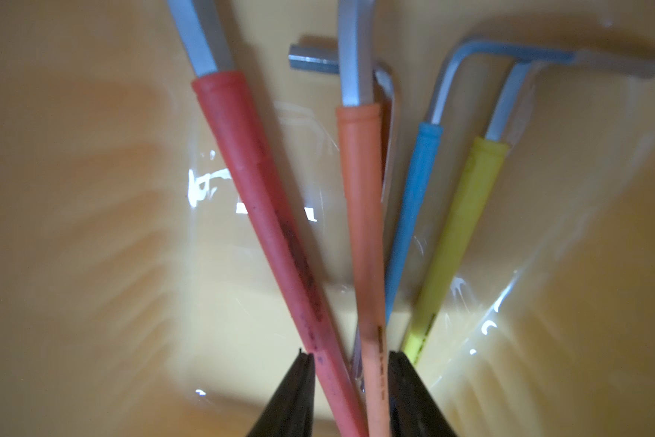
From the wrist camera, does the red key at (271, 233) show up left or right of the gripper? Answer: Left, no doubt.
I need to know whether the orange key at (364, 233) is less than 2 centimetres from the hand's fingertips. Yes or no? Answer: No.
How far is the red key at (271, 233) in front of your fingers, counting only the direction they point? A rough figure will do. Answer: 1 centimetre ahead.
